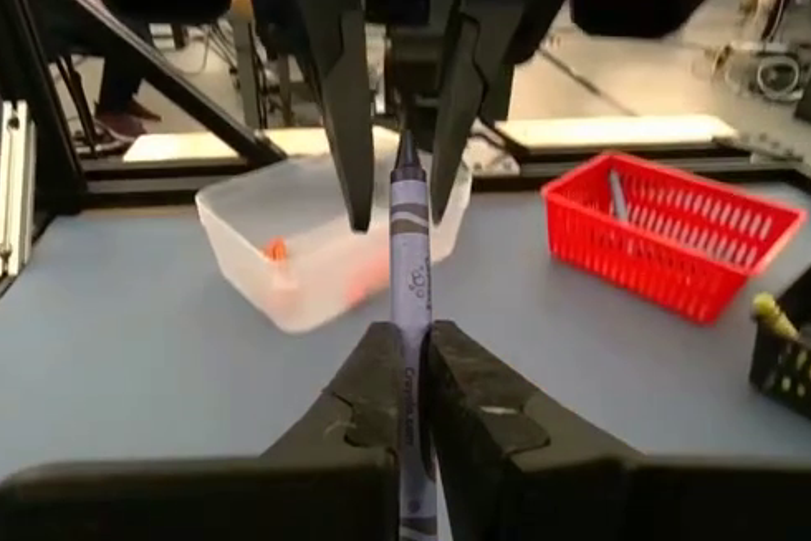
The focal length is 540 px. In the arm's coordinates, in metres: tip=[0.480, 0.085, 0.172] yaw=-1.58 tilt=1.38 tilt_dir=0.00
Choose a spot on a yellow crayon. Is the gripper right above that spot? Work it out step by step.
Yellow crayon: pixel (768, 311)
Spot straight below the gripper: (415, 357)
Gap right in the picture ~ 0.205 m
Gap up in the picture ~ 0.150 m
Picture right, in the arm's axes = (cos(yaw), sin(yaw)) = (cos(-1.58), sin(-1.58)) = (-0.009, -1.000)
Picture up, in the arm's axes = (-sin(yaw), cos(yaw)) = (1.000, -0.009)
Move = gap right * picture right + gap up * picture up = 0.205 * (-0.009, -1.000) + 0.150 * (1.000, -0.009) = (0.148, -0.206) m
New position = tip + move = (0.480, 0.085) + (0.148, -0.206) = (0.628, -0.121) m
Distance to move = sqrt(0.148**2 + (-0.206)**2) = 0.254 m
Lined up (within 0.02 m)? 0.254 >= 0.02, so no
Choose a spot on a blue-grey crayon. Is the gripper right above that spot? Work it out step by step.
Blue-grey crayon: pixel (422, 540)
Spot straight below the gripper: (415, 357)
Gap right in the picture ~ -0.001 m
Gap up in the picture ~ -0.029 m
Picture right, in the arm's axes = (cos(yaw), sin(yaw)) = (cos(-1.58), sin(-1.58)) = (-0.009, -1.000)
Picture up, in the arm's axes = (-sin(yaw), cos(yaw)) = (1.000, -0.009)
Move = gap right * picture right + gap up * picture up = -0.001 * (-0.009, -1.000) + (-0.029) * (1.000, -0.009) = (-0.029, 0.001) m
New position = tip + move = (0.480, 0.085) + (-0.029, 0.001) = (0.451, 0.086) m
Distance to move = sqrt((-0.029)**2 + 0.001**2) = 0.029 m
Lined up (within 0.02 m)? 0.029 >= 0.02, so no
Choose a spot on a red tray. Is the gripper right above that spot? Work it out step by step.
Red tray: pixel (702, 235)
Spot straight below the gripper: (415, 357)
Gap right in the picture ~ 0.256 m
Gap up in the picture ~ 0.296 m
Picture right, in the arm's axes = (cos(yaw), sin(yaw)) = (cos(-1.58), sin(-1.58)) = (-0.009, -1.000)
Picture up, in the arm's axes = (-sin(yaw), cos(yaw)) = (1.000, -0.009)
Move = gap right * picture right + gap up * picture up = 0.256 * (-0.009, -1.000) + 0.296 * (1.000, -0.009) = (0.294, -0.259) m
New position = tip + move = (0.480, 0.085) + (0.294, -0.259) = (0.774, -0.174) m
Distance to move = sqrt(0.294**2 + (-0.259)**2) = 0.392 m
Lined up (within 0.02 m)? 0.392 >= 0.02, so no
